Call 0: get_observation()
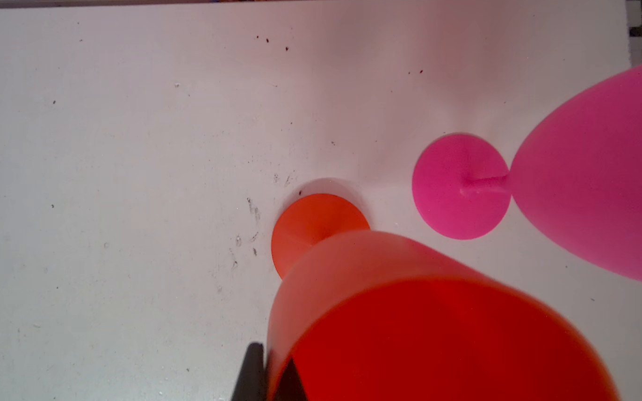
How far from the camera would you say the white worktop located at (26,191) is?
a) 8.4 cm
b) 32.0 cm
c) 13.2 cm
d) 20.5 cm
d
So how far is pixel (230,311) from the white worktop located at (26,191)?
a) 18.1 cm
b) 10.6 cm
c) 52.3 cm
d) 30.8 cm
a
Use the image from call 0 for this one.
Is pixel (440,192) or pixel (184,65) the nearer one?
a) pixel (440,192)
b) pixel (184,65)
b
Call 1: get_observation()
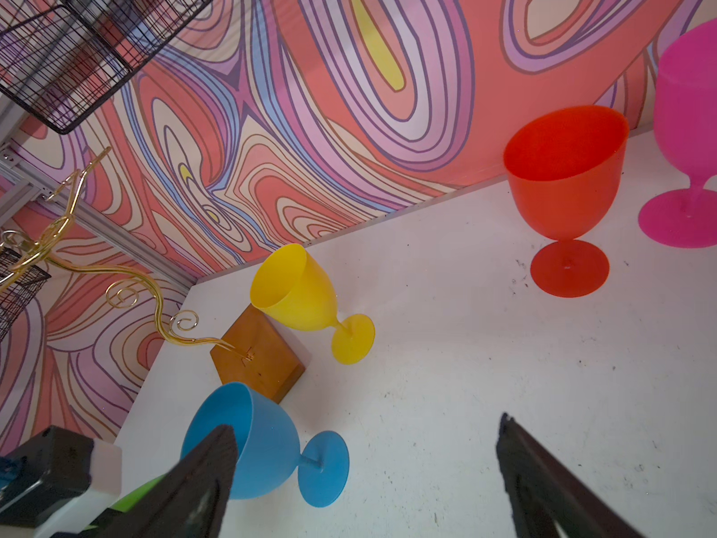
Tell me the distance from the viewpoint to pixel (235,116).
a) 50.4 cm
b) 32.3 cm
a
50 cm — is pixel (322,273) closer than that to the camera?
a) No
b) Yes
b
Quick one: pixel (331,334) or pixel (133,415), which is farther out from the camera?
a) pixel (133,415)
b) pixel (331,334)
a
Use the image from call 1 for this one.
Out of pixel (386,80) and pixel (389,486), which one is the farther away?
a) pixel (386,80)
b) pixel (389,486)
a
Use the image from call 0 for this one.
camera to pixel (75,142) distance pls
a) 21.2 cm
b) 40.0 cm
a
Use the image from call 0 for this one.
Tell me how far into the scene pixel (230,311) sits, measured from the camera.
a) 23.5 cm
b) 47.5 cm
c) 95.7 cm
a
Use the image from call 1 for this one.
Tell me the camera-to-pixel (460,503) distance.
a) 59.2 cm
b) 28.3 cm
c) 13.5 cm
b
